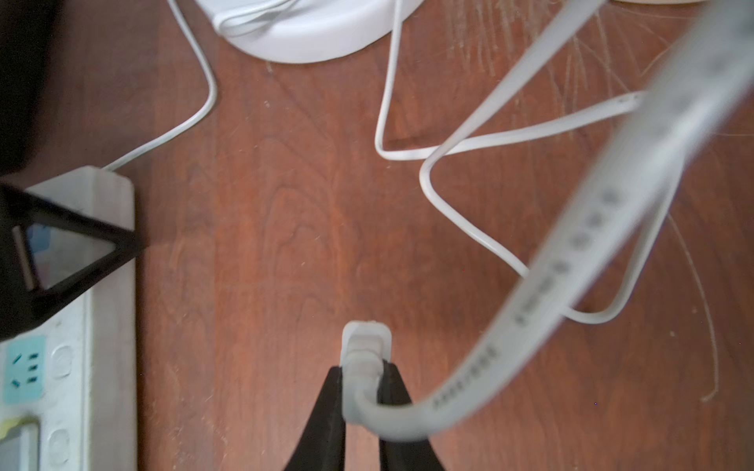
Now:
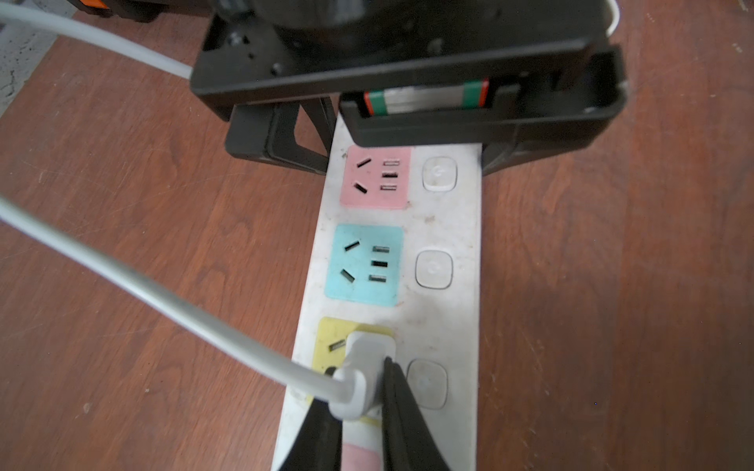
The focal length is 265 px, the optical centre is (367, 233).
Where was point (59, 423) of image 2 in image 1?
out of view
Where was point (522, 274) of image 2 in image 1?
[162, 322]
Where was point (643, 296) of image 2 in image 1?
[226, 309]
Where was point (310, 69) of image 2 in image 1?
out of view
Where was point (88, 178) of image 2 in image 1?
out of view
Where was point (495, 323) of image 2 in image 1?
[150, 365]
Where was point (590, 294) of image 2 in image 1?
[200, 320]
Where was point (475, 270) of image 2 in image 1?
[79, 353]
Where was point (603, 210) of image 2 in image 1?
[203, 256]
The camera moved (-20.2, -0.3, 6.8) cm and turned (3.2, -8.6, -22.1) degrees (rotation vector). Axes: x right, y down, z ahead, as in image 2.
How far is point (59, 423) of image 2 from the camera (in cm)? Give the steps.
In image 1: out of view, so can't triangulate
Estimated depth ~ 16.6 cm
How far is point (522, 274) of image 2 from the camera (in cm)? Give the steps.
In image 1: (162, 322)
Lens distortion: small
With the camera's turn undone = (162, 322) rotated by (-3.2, 8.6, 22.1) degrees = (198, 259)
Disparity in x = 198 - 522 = -324 px
Pixels from centre = 198 - 367 = -169 px
Depth = (focal length * move right - pixels from centre * move ahead) / disparity = (265 * (-20.2) - (-169) * 6.8) / (-324) = (-5353 - (-1149.2)) / (-324) = -4203.8 / (-324) = 13.0 cm
